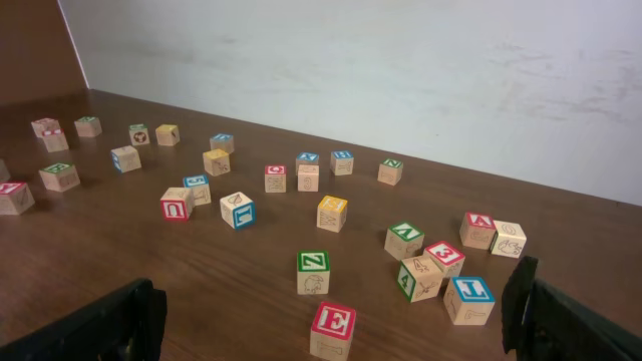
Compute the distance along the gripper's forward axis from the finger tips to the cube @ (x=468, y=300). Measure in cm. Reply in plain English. To be level with the cube @ (x=468, y=300), the gripper must still advance 14.3 cm.
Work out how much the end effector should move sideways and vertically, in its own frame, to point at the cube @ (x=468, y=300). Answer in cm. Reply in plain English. To center the cube @ (x=468, y=300) on the tool axis, the gripper moves 13.1 cm to the right and 14.3 cm down.
